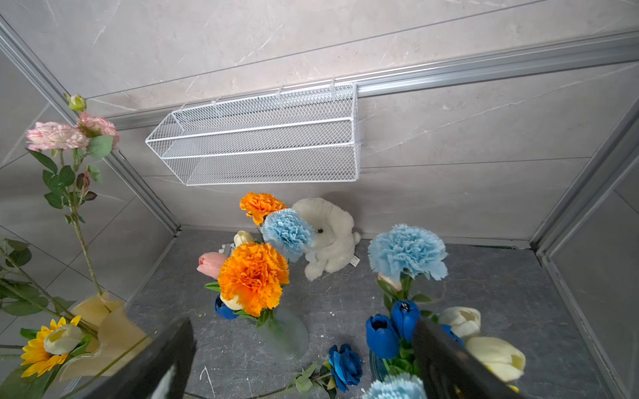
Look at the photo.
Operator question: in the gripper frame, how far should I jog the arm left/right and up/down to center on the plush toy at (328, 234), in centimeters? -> right: 4.3 centimetres and down: 19.9 centimetres
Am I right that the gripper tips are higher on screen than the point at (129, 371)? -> yes
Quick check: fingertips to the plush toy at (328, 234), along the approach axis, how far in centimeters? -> roughly 35.0 centimetres
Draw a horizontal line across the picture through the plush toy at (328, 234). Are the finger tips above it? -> no
